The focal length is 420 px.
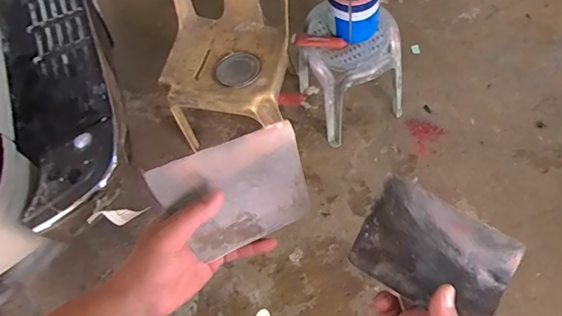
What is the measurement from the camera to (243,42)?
4.909 ft

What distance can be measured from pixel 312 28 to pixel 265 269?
0.859 m

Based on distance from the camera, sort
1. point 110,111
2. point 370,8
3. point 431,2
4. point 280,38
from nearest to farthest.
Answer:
1. point 110,111
2. point 370,8
3. point 280,38
4. point 431,2

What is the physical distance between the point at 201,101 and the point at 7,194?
0.700 m

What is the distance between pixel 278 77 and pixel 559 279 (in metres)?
1.172

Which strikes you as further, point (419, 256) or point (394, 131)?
point (394, 131)

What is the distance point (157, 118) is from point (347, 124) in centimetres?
79.1

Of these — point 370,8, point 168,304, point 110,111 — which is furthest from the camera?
point 370,8

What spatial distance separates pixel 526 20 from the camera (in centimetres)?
181.8

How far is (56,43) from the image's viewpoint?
98.3 cm

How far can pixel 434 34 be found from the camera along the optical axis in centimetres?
188.9

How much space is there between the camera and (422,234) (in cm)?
37.1

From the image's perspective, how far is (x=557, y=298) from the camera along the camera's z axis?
4.286 ft

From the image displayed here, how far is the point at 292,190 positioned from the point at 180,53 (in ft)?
3.757

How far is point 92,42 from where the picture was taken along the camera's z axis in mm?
955

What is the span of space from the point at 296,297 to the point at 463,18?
148.7cm

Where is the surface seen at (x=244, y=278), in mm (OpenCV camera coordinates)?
(-112, 418, 1543)

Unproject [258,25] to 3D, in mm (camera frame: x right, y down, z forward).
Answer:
(-69, -465, 1477)

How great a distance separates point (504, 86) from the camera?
163.2 cm

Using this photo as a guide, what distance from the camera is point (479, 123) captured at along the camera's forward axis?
1607mm

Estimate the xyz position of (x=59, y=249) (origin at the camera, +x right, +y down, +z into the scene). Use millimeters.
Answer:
(-753, 314, 1673)

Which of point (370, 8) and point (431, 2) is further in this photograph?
point (431, 2)

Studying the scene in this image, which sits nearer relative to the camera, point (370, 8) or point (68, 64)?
point (68, 64)
